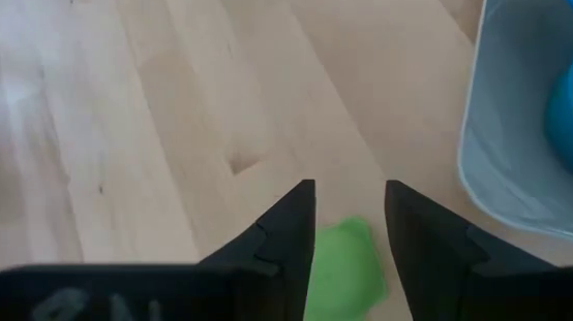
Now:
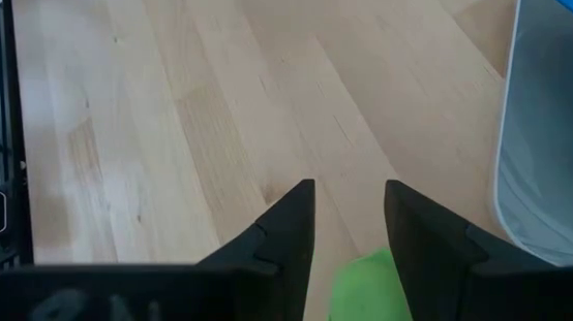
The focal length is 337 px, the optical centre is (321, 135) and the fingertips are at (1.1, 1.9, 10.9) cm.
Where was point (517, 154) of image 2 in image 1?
[485, 122]
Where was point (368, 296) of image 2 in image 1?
[336, 264]
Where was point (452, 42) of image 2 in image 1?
[425, 9]
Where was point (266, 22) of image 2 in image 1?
out of view
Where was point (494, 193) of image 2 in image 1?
[459, 161]
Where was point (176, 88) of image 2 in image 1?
[138, 54]
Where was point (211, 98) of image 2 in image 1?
[176, 65]
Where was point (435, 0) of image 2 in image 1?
out of view
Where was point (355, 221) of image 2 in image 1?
[324, 191]
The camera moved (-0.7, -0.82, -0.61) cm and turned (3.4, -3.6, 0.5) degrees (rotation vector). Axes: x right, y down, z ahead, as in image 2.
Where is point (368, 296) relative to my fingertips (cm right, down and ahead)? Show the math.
In image 1: (336, 264)
Lens distortion: small
With the camera's turn undone = (336, 264) rotated by (-3.4, 3.6, -0.5) degrees = (359, 288)
Shift in x = 359 − 368 = -9 px, too small to triangulate
Depth by eye ≈ 19.3 cm
Right of the camera = (x − centre x) × depth / focal length = (368 − 321) × 19.3 / 337 = 2.7 cm
Down from the camera = (y − centre y) × depth / focal length = (296 − 135) × 19.3 / 337 = 9.2 cm
From the fingertips = (right, down, depth) − fingertips = (2.7, 9.2, 19.3) − (1.1, 1.9, 10.9) = (1.6, 7.3, 8.4) cm
Would the fingertips close on that exact spot? no
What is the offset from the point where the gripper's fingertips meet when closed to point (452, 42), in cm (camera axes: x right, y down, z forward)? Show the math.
In image 1: (425, 9)
Lens distortion: small
With the camera's turn undone = (425, 9) rotated by (-3.4, 3.6, -0.5) degrees = (445, 28)
Shift in y = 28 − 42 = -14 px
Pixels from centre = 28 − 135 = -107 px
Depth = (focal length × move down − pixels from centre × move ahead) / shift = (337 × (-0.82) − (-107) × (-0.61)) / (-14) = (-276.34 − 65.27) / (-14) = -341.61 / (-14) = 24.4 cm
Right of the camera = (x − centre x) × depth / focal length = (452 − 321) × 24.4 / 337 = 9.5 cm
Down from the camera = (y − centre y) × depth / focal length = (42 − 135) × 24.4 / 337 = -6.7 cm
From the fingertips = (right, down, depth) − fingertips = (9.5, -6.7, 24.4) − (1.1, 1.9, 10.9) = (8.4, -8.6, 13.5) cm
Would the fingertips close on that exact spot? no
